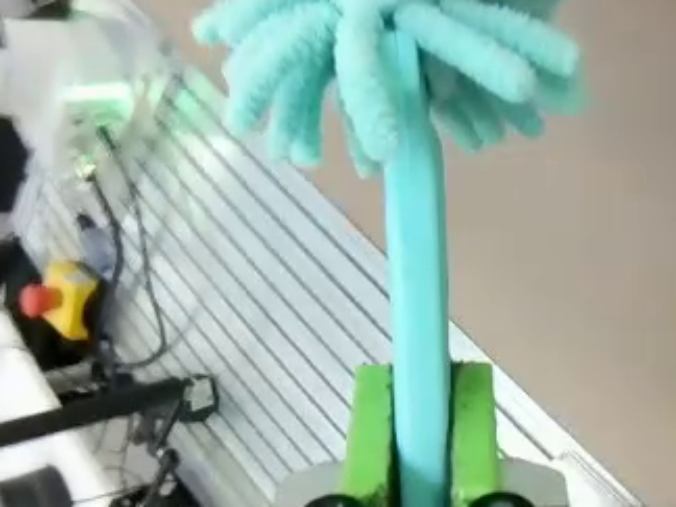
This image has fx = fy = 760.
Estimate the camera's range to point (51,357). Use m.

roughly 0.973 metres

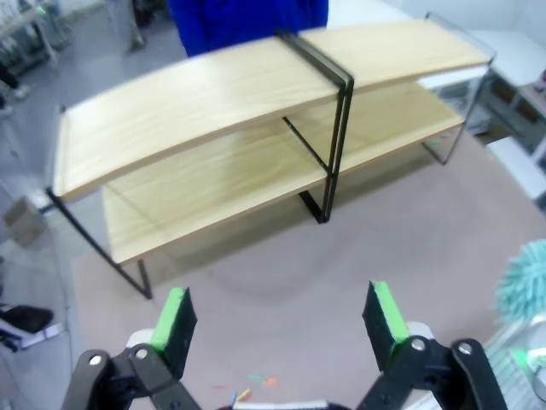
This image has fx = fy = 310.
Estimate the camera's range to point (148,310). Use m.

roughly 0.576 metres

